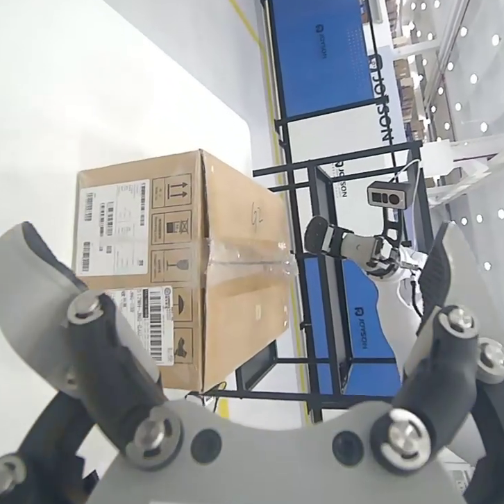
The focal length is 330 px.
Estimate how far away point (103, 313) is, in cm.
7.7
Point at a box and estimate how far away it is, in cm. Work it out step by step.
Pixel: (185, 243)
Endpoints: (165, 156), (204, 389)
Size in the image = sqrt((204 - 165)^2 + (389 - 156)^2) = 236 px
Physical size ≈ 23.8 cm
Distance = focal length * physical size / size in the image = 330 * 23.8 / 236 = 33.3 cm
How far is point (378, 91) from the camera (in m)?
3.243
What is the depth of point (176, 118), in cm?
60.8
